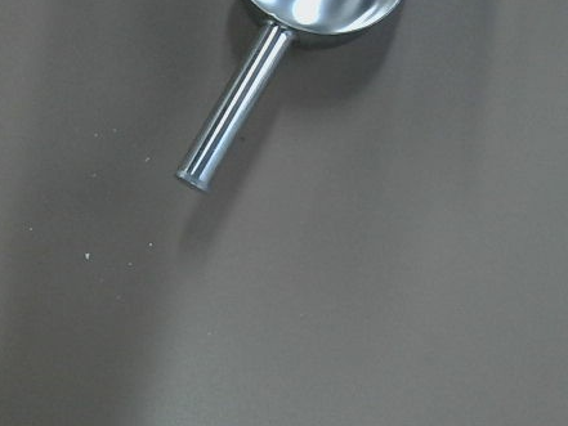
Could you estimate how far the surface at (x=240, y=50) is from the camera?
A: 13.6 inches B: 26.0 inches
A: 13.6 inches
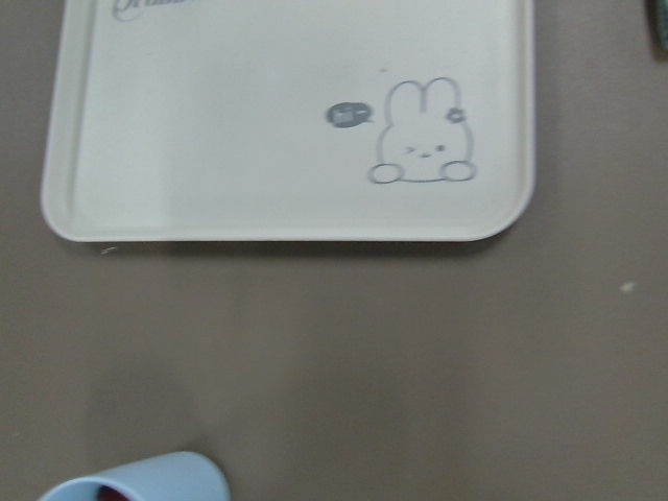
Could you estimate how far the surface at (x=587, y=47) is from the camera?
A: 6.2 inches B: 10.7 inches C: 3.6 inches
B: 10.7 inches
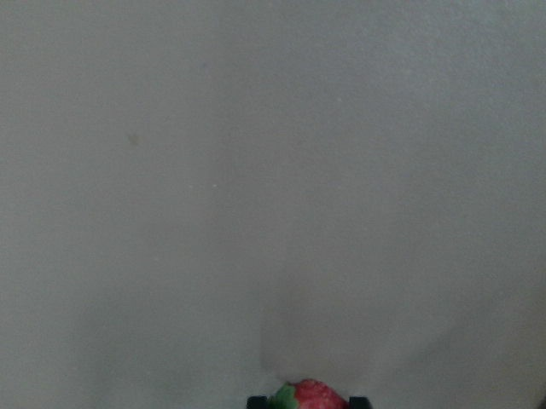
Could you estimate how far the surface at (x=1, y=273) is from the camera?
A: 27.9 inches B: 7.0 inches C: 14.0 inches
B: 7.0 inches
